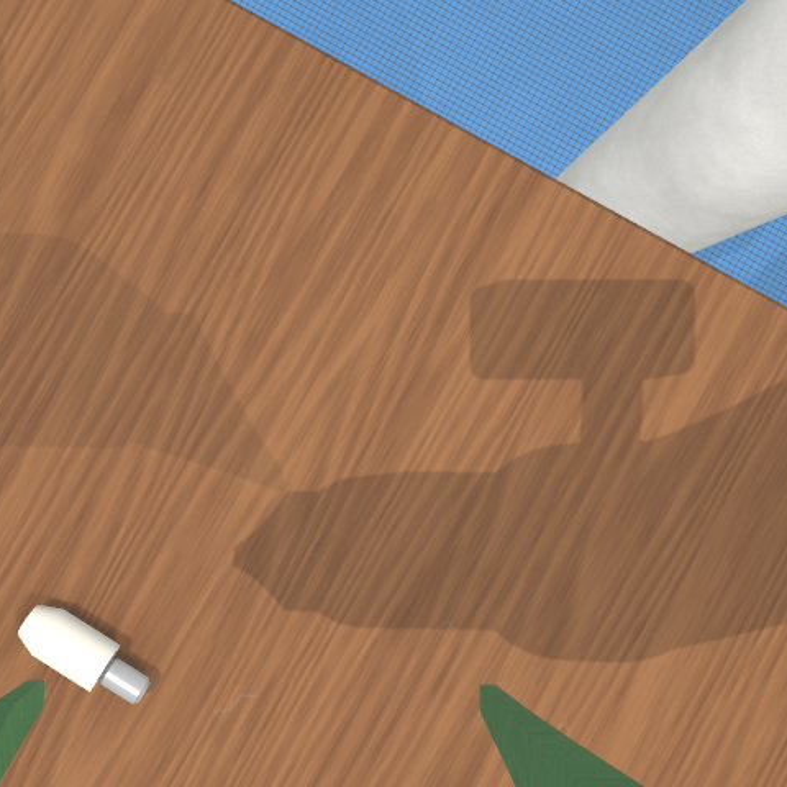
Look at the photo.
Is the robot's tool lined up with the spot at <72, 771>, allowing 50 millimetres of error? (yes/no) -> No.
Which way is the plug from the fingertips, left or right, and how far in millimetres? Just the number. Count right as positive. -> -56
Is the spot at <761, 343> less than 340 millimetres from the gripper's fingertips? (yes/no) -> Yes.
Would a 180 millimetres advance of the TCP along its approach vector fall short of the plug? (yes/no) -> No.
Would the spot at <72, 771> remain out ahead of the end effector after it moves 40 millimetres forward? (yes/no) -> Yes.
